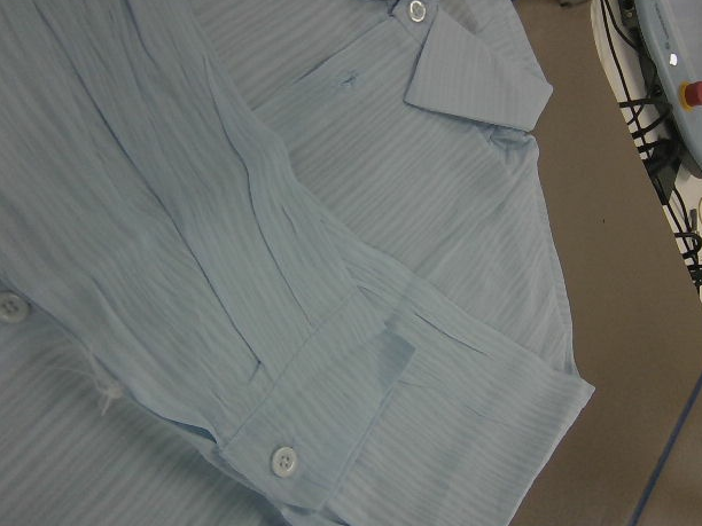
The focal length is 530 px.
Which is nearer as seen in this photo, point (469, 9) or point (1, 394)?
point (1, 394)

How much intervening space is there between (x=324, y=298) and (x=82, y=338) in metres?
0.111

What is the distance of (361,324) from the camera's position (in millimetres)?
279

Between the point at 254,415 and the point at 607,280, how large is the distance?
312 millimetres

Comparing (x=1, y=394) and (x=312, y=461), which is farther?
(x=312, y=461)

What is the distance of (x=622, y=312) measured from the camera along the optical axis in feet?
1.412

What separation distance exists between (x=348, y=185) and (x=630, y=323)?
0.960ft

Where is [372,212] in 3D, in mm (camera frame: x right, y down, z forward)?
(11, -27, 288)

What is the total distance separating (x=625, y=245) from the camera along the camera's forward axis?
1.427 feet

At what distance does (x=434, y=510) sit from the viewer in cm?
30.1

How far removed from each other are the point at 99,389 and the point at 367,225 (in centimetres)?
15.0

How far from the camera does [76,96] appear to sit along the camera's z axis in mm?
204

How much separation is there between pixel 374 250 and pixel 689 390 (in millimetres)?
386

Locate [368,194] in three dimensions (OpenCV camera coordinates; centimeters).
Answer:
(1.0, -3.7, 28.7)

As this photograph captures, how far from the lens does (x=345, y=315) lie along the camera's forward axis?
0.896 feet

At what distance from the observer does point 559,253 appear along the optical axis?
385mm

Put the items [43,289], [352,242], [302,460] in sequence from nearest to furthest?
[43,289] < [302,460] < [352,242]

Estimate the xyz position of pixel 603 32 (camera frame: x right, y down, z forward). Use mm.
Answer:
(280, -255, 591)

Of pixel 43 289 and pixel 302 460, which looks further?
pixel 302 460

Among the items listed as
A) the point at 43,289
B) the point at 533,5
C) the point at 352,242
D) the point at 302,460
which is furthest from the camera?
the point at 533,5

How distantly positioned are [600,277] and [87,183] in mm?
363

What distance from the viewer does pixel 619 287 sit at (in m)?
0.429

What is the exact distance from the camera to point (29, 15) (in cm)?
19.6
